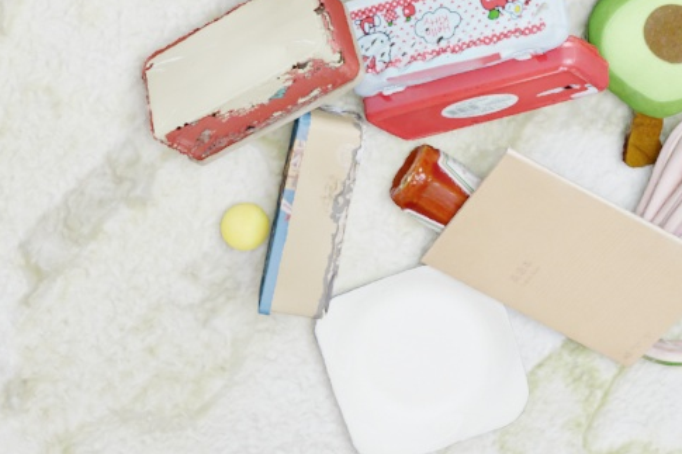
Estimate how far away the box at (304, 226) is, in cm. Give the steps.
Edge pixels: (331, 110), (291, 314)
Real size ≈ 17.2 cm
Size in pixels = √((331 - 291)² + (314 - 110)²) = 208 px
Focal length ≈ 1290 px
Distance from the camera = focal length × real size / size in pixels = 1290 × 17.2 / 208 = 106.7 cm
